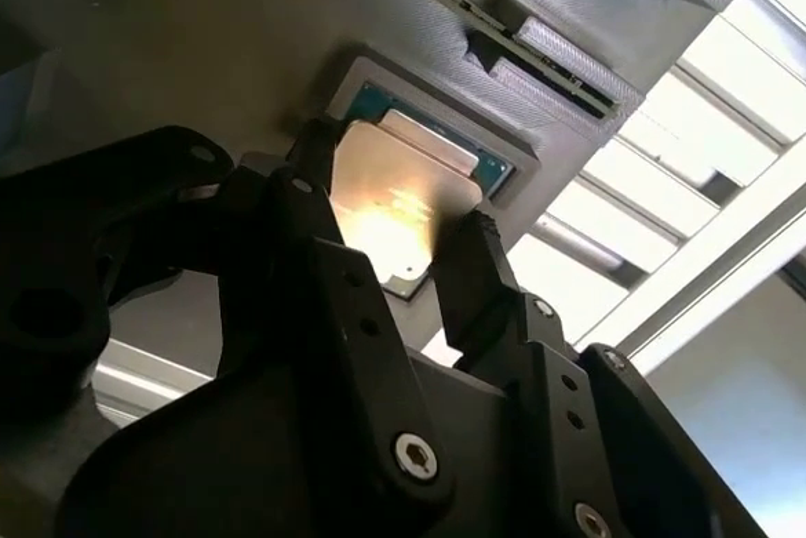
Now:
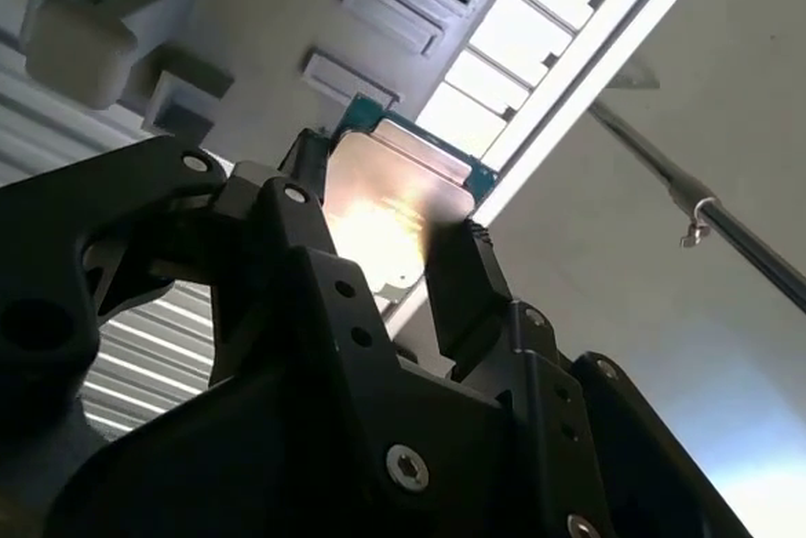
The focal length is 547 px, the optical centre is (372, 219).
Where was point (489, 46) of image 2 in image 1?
[614, 172]
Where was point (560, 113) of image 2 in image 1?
[727, 280]
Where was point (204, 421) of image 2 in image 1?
on the gripper
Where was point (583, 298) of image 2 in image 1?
hidden
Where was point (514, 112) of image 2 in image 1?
[643, 276]
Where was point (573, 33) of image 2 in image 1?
[776, 148]
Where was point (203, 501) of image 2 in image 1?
on the gripper
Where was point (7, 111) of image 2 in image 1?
out of view
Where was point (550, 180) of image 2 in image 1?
hidden
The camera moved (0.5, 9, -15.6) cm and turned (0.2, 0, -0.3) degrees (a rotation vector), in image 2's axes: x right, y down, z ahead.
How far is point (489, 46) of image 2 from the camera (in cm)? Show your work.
Same point in image 1: (614, 172)
Lens distortion: small
With the camera's turn undone = (614, 172) rotated by (-0.2, 0, 0.3) degrees = (614, 175)
Shift in y = 175 − 46 = 129 px
Pixels from centre = 175 − 219 = -44 px
Depth = (focal length × move down − pixels from centre × move ahead) ÷ shift = (547 × 9 − (-44) × (-15.6)) ÷ 129 = (4923 − 686.4) ÷ 129 = 4236.6 ÷ 129 = 32.8 cm
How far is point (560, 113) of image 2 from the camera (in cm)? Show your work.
Same point in image 1: (727, 280)
Lens distortion: small
With the camera's turn undone = (727, 280) rotated by (-0.2, 0, 0.3) degrees = (727, 284)
Shift in y = 284 − 113 = 171 px
Pixels from centre = 284 − 219 = 65 px
Depth = (focal length × move down − pixels from centre × move ahead) ÷ shift = (547 × 9 − 65 × (-15.6)) ÷ 171 = (4923 − (-1014)) ÷ 171 = 5937 ÷ 171 = 34.7 cm
